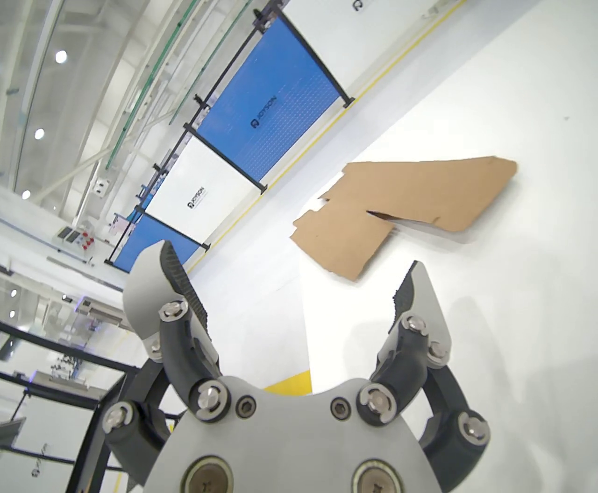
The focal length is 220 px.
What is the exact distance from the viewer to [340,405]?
0.062 m

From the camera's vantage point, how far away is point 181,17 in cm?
301.9

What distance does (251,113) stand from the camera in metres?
2.371

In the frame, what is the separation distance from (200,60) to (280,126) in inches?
91.75

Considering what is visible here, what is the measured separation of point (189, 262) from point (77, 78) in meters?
3.338

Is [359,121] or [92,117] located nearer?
[359,121]

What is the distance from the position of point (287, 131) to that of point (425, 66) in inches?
55.43

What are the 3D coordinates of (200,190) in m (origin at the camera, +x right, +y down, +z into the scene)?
(-1.182, -0.804, 2.902)

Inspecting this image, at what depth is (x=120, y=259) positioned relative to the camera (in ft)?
11.301

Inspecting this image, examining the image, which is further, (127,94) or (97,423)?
(127,94)

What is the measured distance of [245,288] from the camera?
1917mm

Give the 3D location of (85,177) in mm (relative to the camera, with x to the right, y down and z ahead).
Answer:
(-3838, -1397, 3966)

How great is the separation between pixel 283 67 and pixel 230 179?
1.355 metres

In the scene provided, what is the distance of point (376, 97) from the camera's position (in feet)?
6.393

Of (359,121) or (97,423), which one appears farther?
(359,121)

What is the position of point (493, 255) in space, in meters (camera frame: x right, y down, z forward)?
(0.142, 0.002, 0.150)

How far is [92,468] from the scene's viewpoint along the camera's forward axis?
54.2 cm

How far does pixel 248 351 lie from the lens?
4.716ft

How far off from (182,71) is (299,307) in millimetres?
4349

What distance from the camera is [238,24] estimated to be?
123.37 inches

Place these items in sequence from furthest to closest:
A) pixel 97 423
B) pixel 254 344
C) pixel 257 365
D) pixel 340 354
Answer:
pixel 254 344
pixel 257 365
pixel 97 423
pixel 340 354

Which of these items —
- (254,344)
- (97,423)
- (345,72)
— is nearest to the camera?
(97,423)

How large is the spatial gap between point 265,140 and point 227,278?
162.4cm
